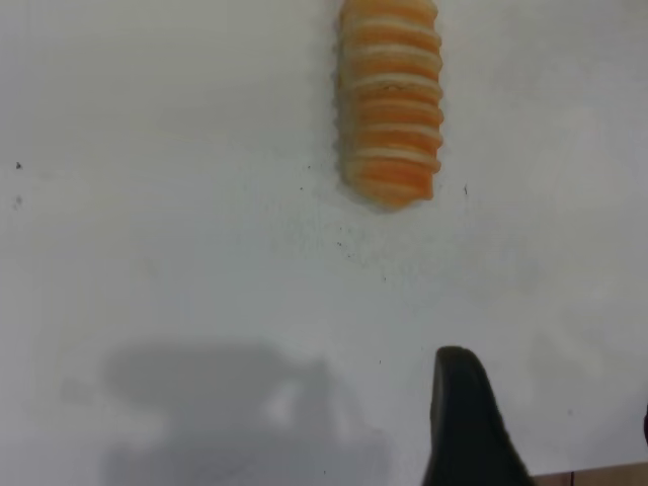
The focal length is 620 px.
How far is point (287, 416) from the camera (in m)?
0.360
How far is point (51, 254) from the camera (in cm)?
35.4
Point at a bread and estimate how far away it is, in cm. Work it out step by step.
Position in the image: (390, 93)
Endpoints: (339, 104), (437, 104)
Span in pixels = 437 - 339 = 98 px
Physical span ≈ 6.1 cm
Distance = focal length * physical span / span in pixels = 620 * 6.1 / 98 = 38.6 cm
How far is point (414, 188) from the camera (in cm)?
36.5
